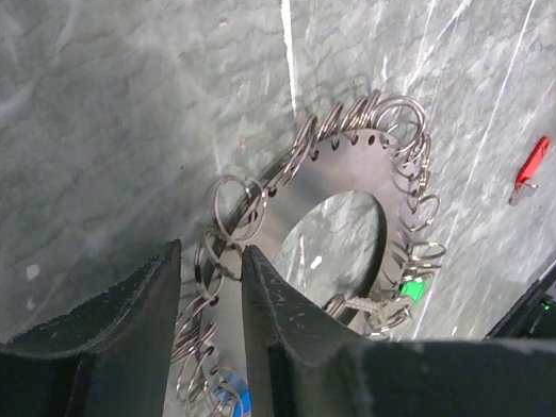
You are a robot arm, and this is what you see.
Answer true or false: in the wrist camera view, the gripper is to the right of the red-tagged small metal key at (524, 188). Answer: false
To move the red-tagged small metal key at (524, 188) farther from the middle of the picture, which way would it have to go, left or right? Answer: right
